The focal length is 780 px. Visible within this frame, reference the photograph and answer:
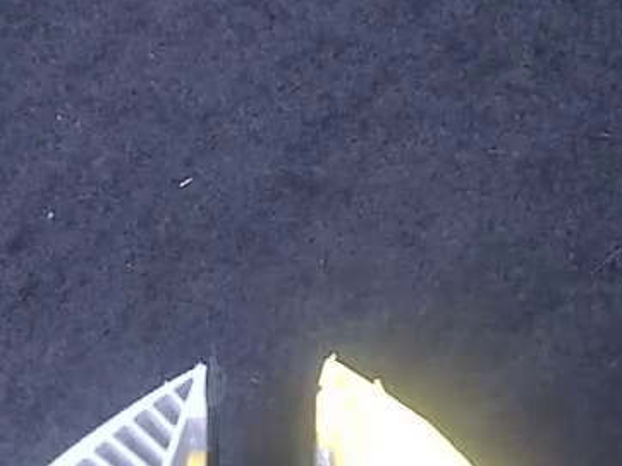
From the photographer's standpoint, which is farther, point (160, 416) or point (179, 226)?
point (179, 226)

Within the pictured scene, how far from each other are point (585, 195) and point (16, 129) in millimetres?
112

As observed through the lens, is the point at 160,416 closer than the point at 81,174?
Yes

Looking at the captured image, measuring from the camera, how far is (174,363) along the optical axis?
0.15 meters

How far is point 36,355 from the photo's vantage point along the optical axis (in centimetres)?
14.3

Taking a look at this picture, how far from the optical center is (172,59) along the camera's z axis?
154 millimetres

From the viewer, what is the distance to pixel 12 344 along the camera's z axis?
143 mm

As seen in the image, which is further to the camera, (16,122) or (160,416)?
(16,122)

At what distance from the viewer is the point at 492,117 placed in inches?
6.29

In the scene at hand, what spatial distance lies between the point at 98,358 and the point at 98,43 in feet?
0.20

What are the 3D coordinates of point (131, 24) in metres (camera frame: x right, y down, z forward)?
(-0.035, -0.040, 0.154)

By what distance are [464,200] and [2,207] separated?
89 millimetres

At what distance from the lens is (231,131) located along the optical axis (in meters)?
0.15

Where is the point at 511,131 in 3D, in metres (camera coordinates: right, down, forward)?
(0.040, -0.020, 0.160)

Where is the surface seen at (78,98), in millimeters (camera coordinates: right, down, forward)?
(-45, -26, 151)

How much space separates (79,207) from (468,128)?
0.08 meters

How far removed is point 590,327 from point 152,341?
0.282ft

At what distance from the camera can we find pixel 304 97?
15.6cm

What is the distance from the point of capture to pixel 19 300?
0.474 feet

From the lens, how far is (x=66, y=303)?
14.5 centimetres

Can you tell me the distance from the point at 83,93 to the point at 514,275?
3.60 inches
